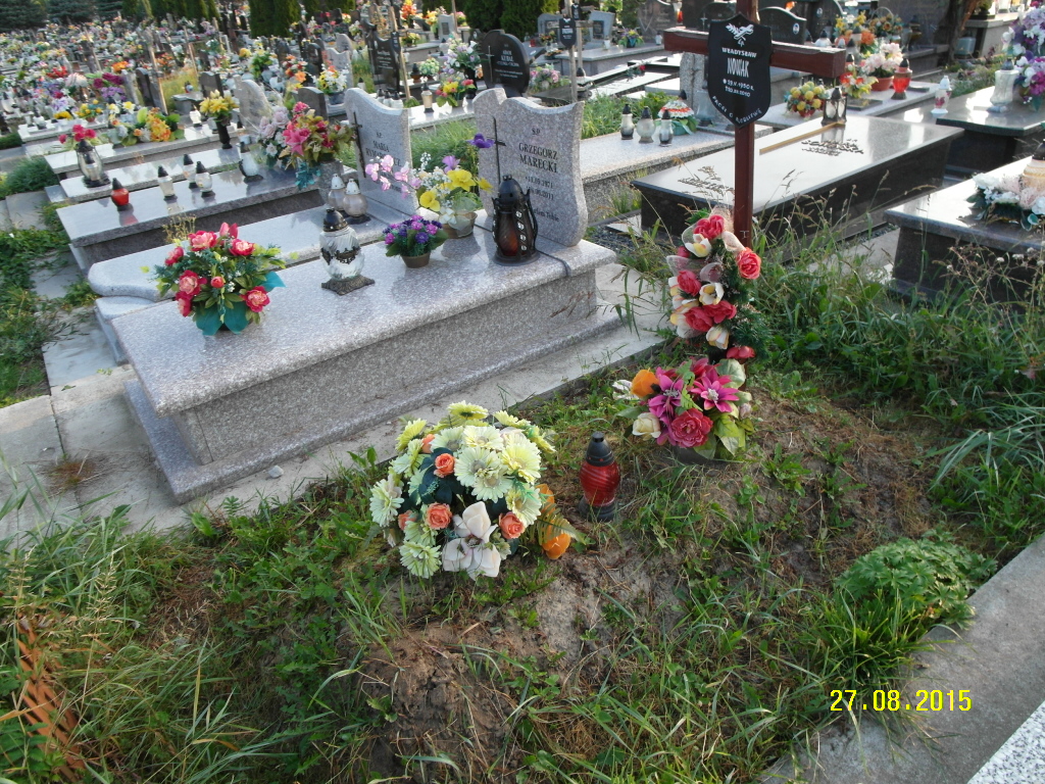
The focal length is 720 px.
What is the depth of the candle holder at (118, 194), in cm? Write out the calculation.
Endpoints: (117, 178), (117, 209)
True span ≈ 19.7 cm
Span in pixels = 209 - 178 = 31 px
Distance = focal length × true span / span in pixels = 720 × 19.7 / 31 = 457.5 cm
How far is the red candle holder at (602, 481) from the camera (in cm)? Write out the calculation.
Endpoints: (599, 432), (599, 520)
True span ≈ 24.6 cm
Span in pixels = 520 - 432 = 88 px
Distance = focal length × true span / span in pixels = 720 × 24.6 / 88 = 201.3 cm
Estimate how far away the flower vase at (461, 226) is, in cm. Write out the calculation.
Endpoints: (442, 224), (474, 224)
True span ≈ 16.0 cm
Span in pixels = 474 - 442 = 32 px
Distance = focal length × true span / span in pixels = 720 × 16.0 / 32 = 360.0 cm
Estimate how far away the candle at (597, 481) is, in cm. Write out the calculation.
Endpoints: (599, 432), (599, 520)
True span ≈ 24.7 cm
Span in pixels = 520 - 432 = 88 px
Distance = focal length × true span / span in pixels = 720 × 24.7 / 88 = 202.1 cm
